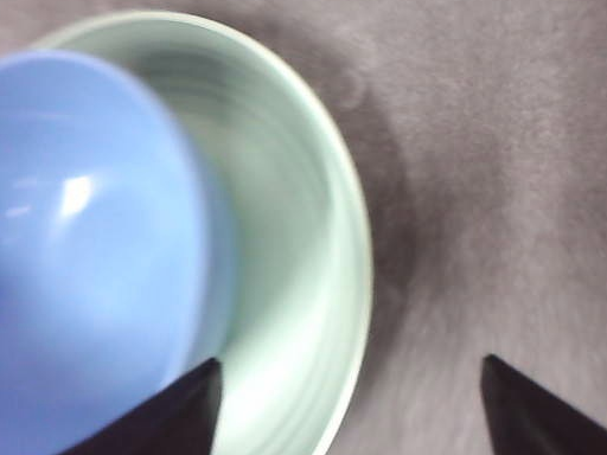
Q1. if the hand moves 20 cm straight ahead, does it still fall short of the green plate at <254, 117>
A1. no

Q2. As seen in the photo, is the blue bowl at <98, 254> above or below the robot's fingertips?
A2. above

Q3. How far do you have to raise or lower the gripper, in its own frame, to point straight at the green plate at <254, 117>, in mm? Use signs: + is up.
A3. 44

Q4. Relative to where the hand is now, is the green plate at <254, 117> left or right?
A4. left

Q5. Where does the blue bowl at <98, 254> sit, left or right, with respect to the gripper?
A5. left

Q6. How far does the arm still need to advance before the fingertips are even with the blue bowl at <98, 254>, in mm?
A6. 99

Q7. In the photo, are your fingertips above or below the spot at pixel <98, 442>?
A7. above

